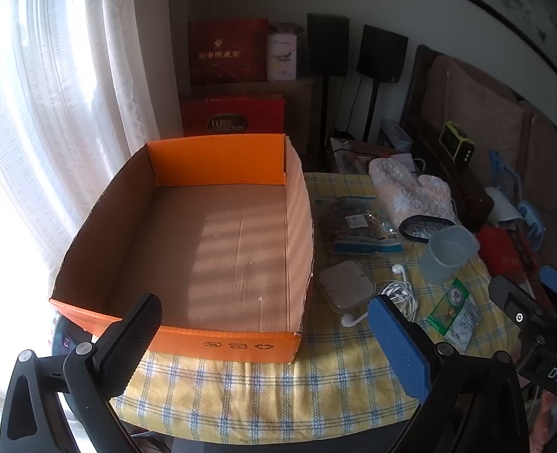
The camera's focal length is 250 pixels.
- nearest to cam (the point at 192,256|the empty orange cardboard box at 227,168): the point at 192,256
- spatial distance the empty orange cardboard box at 227,168 to the point at 473,179: 67.1 cm
- depth order the point at 163,79 vs the point at 104,62 - farther: the point at 163,79
- distant one of the point at 234,356, the point at 188,213: the point at 188,213
- which nearer the point at 321,252 or the point at 473,179: the point at 321,252
